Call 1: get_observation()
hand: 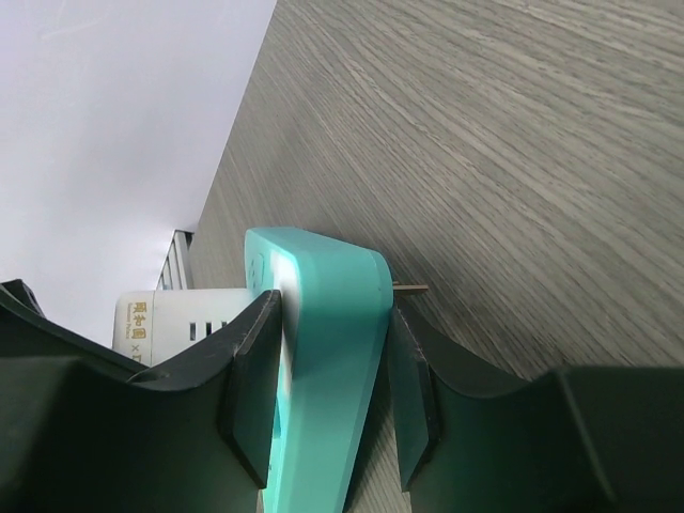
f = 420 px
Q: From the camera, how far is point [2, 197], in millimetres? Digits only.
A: 405
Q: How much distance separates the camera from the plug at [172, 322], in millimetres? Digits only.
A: 191
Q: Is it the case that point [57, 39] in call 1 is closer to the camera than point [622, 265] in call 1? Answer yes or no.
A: No.
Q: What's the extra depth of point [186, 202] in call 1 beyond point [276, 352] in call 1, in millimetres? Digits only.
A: 372
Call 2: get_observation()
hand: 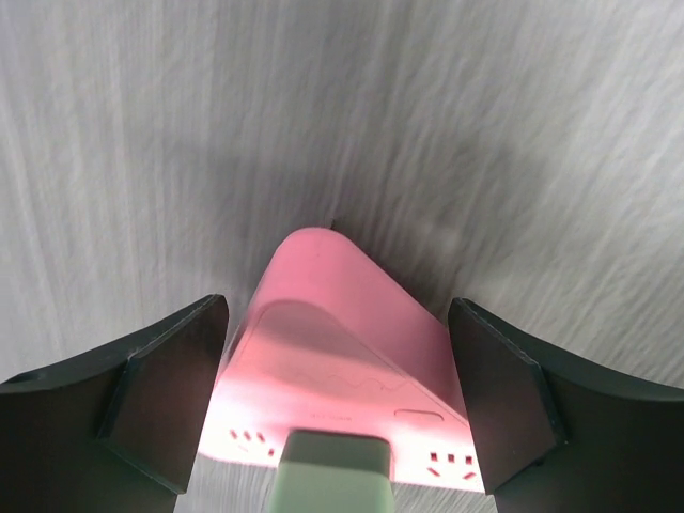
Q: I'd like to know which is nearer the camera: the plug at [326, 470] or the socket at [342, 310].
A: socket
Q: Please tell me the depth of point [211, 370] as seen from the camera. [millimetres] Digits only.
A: 133
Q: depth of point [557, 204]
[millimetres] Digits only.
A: 134
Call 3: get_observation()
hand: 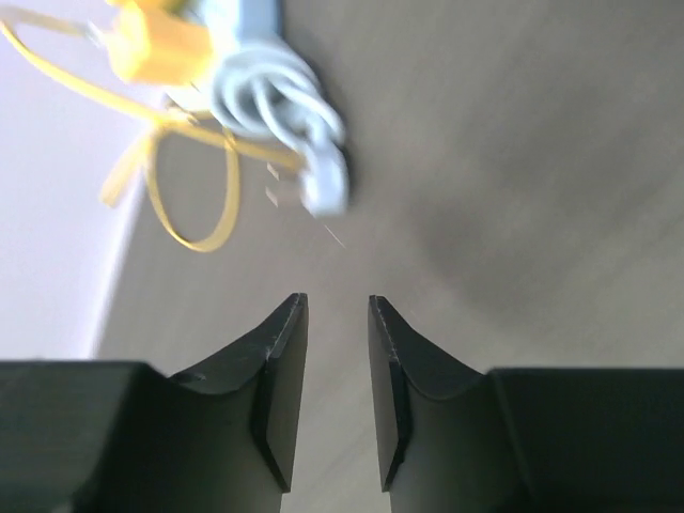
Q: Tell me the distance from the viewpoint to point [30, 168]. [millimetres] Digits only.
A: 327
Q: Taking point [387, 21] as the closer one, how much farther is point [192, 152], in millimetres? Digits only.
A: 130
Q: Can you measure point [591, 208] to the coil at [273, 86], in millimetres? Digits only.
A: 168
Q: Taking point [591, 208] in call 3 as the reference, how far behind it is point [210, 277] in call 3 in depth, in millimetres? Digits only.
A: 183
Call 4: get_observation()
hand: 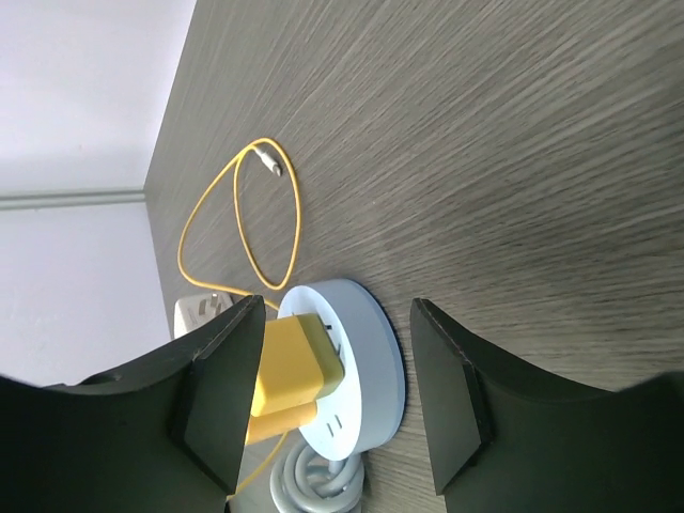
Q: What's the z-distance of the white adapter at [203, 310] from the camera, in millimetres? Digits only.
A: 420
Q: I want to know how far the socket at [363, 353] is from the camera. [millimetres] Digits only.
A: 205
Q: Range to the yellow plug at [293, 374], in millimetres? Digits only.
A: 197
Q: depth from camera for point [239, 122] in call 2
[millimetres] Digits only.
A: 143
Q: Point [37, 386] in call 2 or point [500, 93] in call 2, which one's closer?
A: point [37, 386] in call 2
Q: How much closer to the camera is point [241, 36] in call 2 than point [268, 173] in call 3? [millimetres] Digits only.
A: 157
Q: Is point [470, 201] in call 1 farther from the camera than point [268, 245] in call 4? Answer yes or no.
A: No.
